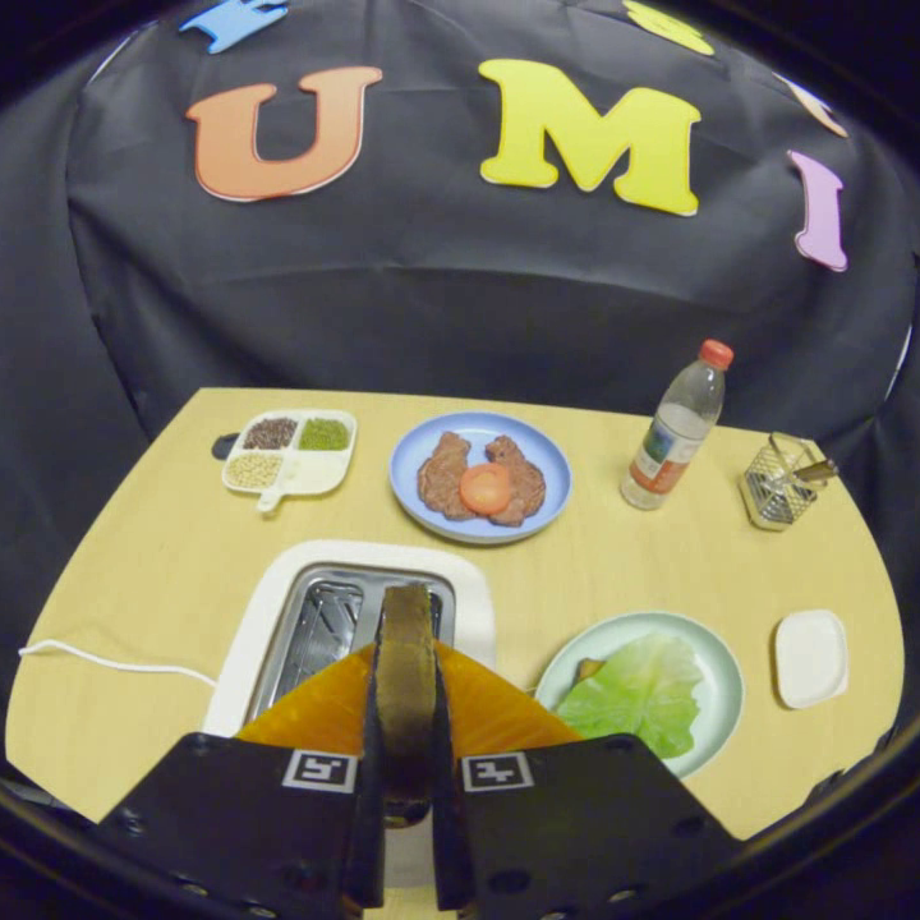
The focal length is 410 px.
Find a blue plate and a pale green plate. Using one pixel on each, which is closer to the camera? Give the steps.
Blue plate: pixel (412, 451), depth ≈ 48.7 cm
Pale green plate: pixel (725, 676), depth ≈ 23.9 cm
Depths: 23.9 < 48.7
Answer: pale green plate
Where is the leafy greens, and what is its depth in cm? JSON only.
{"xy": [640, 693], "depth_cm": 23.6}
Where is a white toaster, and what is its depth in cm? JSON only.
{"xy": [270, 626], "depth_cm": 16.9}
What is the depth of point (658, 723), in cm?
20.8
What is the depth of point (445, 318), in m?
0.627
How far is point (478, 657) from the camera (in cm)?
16.3
